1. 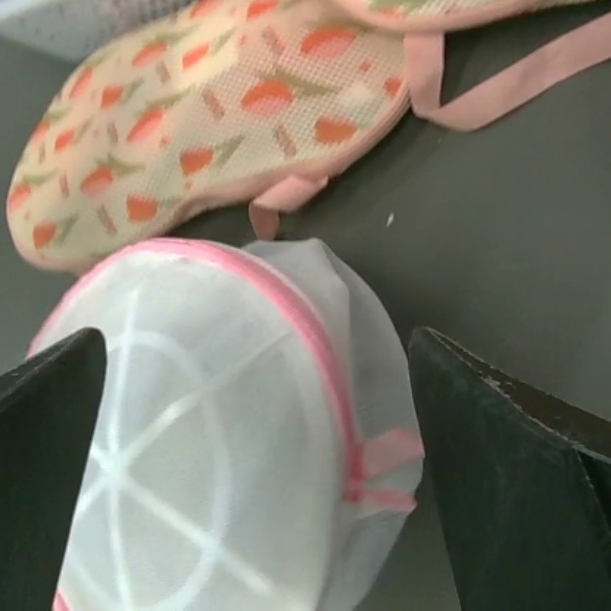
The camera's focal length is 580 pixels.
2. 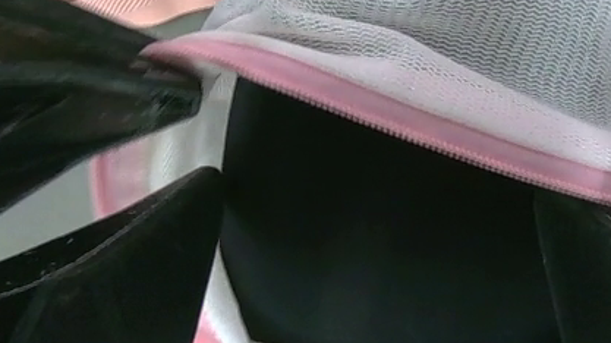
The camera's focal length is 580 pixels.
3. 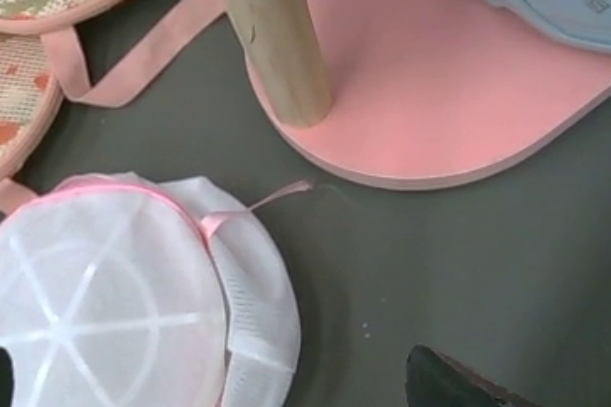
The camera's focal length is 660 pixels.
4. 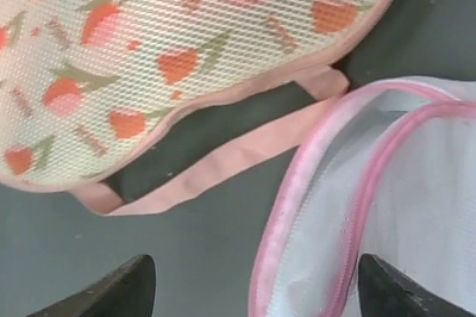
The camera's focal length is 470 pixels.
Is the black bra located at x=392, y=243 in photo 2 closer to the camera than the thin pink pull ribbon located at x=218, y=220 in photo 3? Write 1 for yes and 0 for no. 1
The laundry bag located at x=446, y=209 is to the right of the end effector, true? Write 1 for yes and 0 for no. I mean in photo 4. 1
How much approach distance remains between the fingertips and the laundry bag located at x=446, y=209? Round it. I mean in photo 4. 0.04 m
